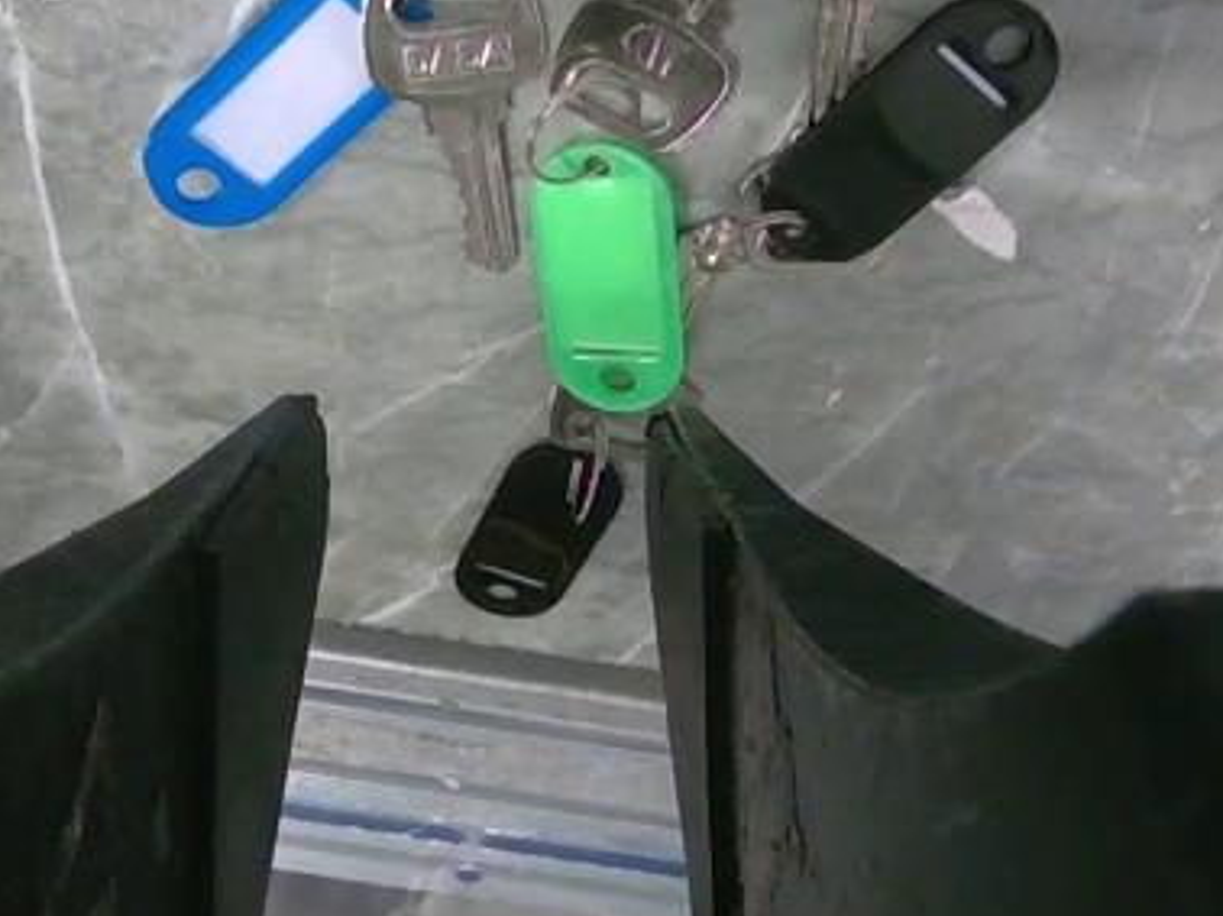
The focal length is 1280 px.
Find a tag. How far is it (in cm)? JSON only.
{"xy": [545, 522], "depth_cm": 23.6}
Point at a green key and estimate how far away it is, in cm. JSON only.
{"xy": [600, 202], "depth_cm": 19.2}
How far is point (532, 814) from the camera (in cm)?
30.1
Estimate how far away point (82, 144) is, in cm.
19.7
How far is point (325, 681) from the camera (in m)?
0.275
